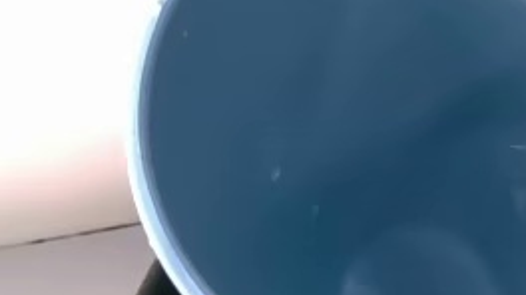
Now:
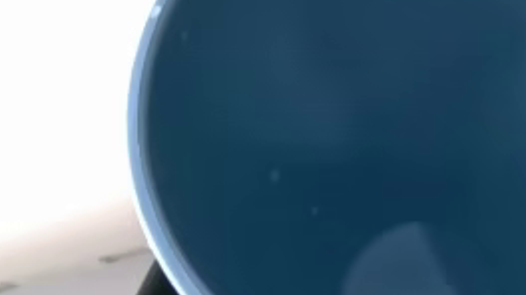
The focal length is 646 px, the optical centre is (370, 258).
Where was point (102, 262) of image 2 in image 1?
out of view
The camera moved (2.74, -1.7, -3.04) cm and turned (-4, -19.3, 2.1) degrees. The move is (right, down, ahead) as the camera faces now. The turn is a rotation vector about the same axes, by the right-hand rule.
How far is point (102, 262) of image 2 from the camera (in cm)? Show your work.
In image 1: out of view, so can't triangulate
Depth by eye ≈ 63.5 cm
